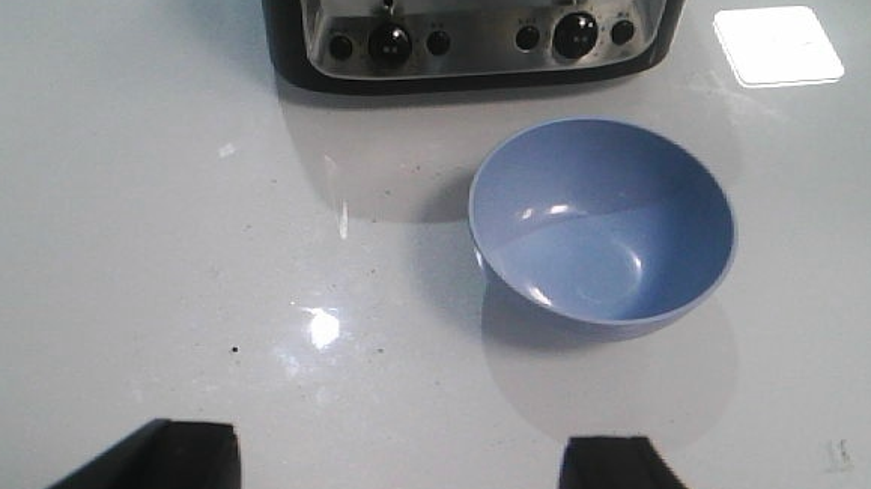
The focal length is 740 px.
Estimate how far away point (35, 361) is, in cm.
39.0
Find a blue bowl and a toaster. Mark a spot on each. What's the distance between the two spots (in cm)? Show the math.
Blue bowl: pixel (597, 218), depth ≈ 43.1 cm
Toaster: pixel (364, 38), depth ≈ 44.8 cm
Gap across the image ≈ 17.6 cm
Depth gap = 44.8 - 43.1 = 1.7 cm
Distance = √(gap across the image² + depth gap²) = √(17.6² + 1.7²) = 17.7 cm
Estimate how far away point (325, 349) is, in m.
0.394
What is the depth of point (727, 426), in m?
0.372
